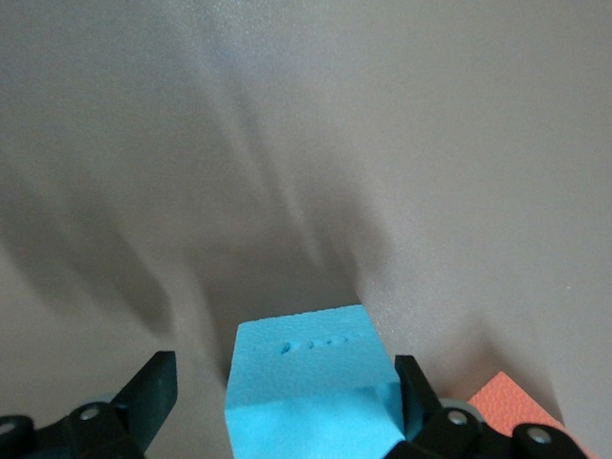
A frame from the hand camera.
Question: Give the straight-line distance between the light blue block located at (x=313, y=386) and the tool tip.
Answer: 0.043 meters

